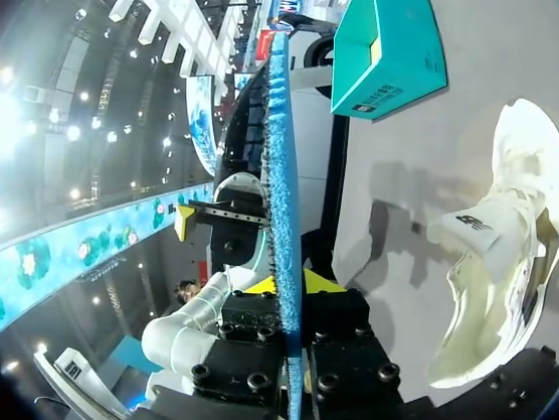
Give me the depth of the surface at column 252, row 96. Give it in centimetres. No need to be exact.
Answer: I'd estimate 248cm.
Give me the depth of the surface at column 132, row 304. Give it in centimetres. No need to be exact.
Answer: I'd estimate 457cm.
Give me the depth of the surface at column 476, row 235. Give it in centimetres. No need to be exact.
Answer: I'd estimate 7cm.
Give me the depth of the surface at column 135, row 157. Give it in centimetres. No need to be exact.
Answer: I'd estimate 455cm.
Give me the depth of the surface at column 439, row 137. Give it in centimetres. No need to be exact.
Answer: I'd estimate 28cm.
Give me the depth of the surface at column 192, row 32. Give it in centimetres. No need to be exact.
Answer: I'd estimate 464cm.
